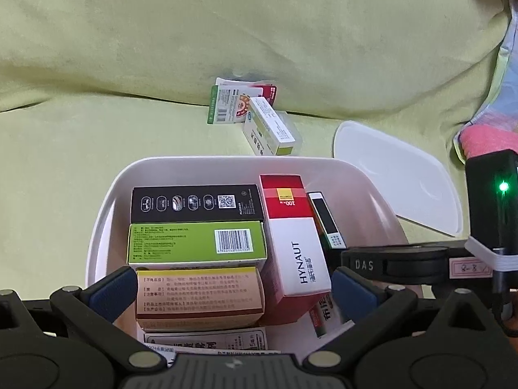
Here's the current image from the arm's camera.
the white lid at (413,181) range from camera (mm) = 512
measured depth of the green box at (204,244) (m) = 0.26
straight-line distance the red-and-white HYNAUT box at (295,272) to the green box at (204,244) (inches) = 3
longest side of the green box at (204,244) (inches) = 5
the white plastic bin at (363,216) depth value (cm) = 33
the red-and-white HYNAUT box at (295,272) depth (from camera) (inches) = 10
